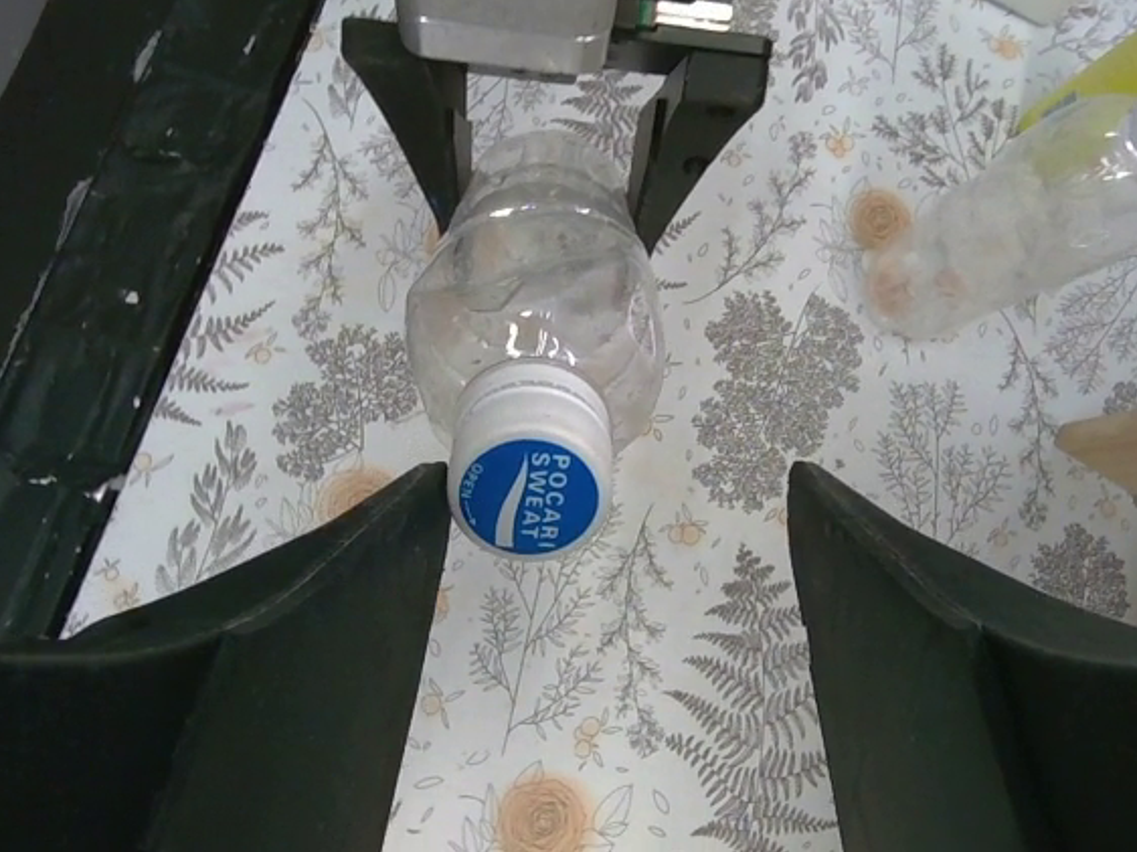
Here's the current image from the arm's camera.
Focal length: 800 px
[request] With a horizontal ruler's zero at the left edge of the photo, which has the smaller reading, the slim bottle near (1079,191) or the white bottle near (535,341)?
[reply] the white bottle
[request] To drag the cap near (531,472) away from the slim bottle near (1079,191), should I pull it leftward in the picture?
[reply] yes
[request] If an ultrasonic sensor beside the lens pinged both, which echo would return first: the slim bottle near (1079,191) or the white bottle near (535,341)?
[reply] the white bottle
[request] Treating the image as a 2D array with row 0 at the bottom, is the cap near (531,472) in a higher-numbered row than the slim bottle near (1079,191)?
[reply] no
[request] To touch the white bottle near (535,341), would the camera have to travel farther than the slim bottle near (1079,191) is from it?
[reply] no
